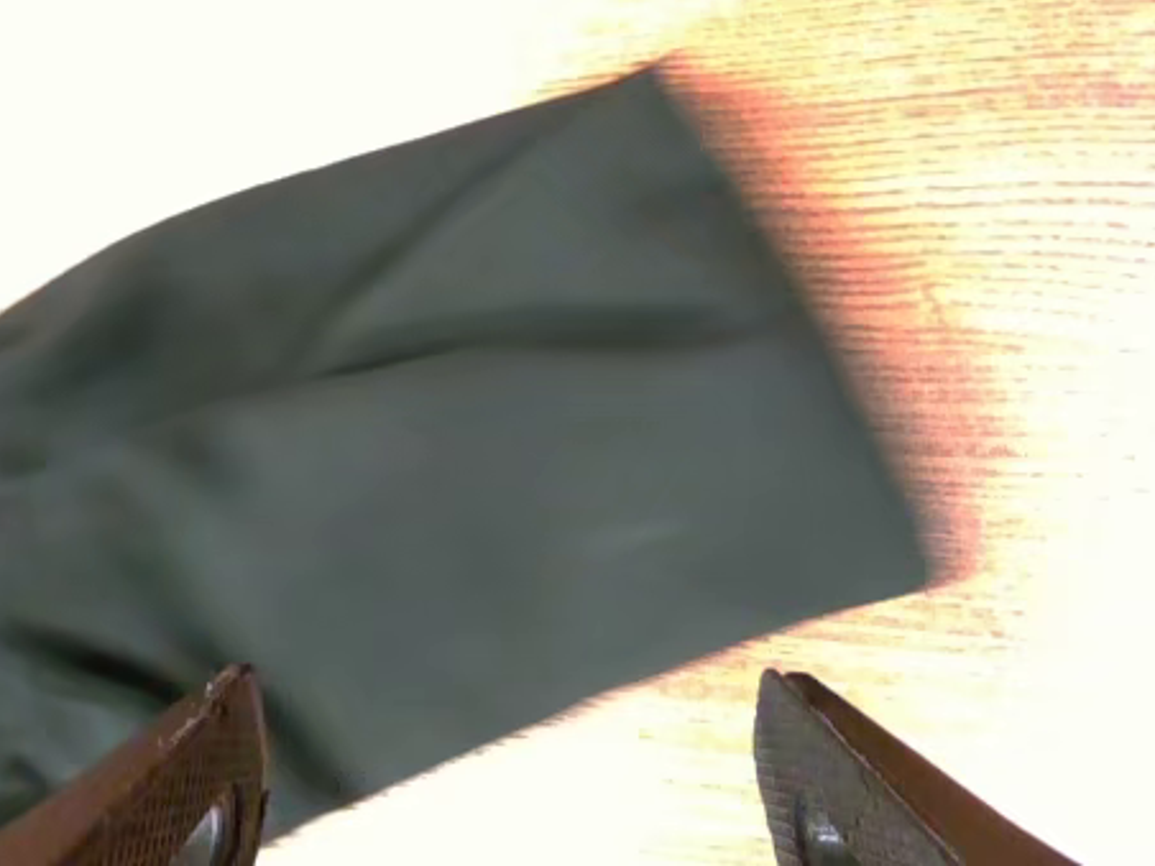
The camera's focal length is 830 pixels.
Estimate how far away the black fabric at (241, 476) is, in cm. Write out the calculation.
Real size ~ 16.8 cm
Endpoints: (154, 229), (354, 798)
Apparent size = sqrt((354 - 154)**2 + (798 - 229)**2) = 603 px
Distance from the camera = focal length * real size / apparent size = 830 * 16.8 / 603 = 23.1 cm
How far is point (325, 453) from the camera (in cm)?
21.9
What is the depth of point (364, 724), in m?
0.229
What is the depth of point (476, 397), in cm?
20.7
